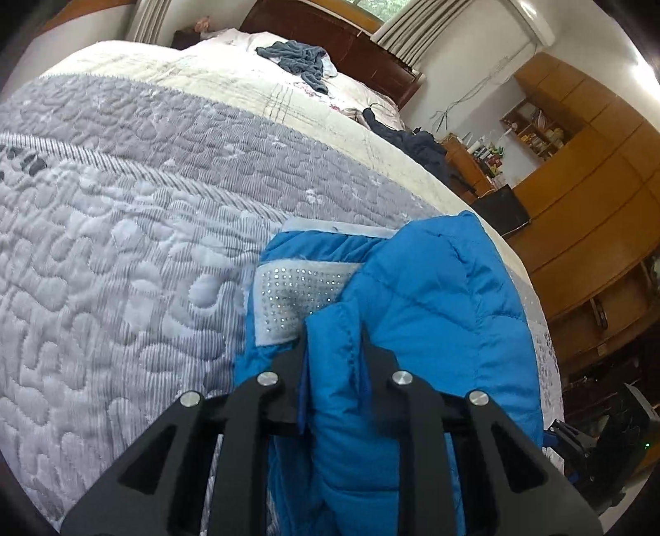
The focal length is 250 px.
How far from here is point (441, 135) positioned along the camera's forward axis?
8.271ft

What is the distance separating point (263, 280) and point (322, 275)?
3.1 cm

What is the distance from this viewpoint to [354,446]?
0.083 meters

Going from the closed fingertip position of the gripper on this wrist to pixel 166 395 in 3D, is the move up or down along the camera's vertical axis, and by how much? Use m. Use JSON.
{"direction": "down", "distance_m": 0.026}

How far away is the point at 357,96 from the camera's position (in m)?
1.739

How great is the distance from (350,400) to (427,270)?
9.6cm

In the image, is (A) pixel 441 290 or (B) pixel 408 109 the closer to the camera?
(A) pixel 441 290

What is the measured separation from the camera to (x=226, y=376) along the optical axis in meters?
0.119

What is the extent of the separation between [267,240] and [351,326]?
0.095 meters

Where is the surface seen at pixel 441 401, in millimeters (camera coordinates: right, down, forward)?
(33, 39, 64)

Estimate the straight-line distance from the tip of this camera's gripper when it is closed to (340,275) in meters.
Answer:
0.034

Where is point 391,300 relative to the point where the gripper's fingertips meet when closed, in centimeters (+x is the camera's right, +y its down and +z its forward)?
(3.3, -1.9, 0.6)

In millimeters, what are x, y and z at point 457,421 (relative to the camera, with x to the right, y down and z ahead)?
(39, 46, 61)

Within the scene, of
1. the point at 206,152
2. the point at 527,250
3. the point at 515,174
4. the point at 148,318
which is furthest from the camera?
the point at 515,174

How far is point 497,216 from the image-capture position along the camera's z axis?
170.4 centimetres

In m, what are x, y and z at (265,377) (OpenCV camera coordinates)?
(-0.021, 0.034, 0.075)

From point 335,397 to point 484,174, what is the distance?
2.613m

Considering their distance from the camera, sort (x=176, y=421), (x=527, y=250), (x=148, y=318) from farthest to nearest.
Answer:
(x=527, y=250), (x=148, y=318), (x=176, y=421)

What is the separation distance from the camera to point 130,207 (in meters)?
0.122

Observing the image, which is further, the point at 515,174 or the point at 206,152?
the point at 515,174

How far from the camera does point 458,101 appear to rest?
7.013 ft

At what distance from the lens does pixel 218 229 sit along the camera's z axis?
0.515 feet

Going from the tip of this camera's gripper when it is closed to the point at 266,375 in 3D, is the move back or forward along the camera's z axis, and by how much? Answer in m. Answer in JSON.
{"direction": "back", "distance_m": 0.054}

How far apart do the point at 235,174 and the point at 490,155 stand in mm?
3343

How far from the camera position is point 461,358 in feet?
0.435

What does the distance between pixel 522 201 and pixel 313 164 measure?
2132 millimetres

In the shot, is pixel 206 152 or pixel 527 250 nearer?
pixel 206 152
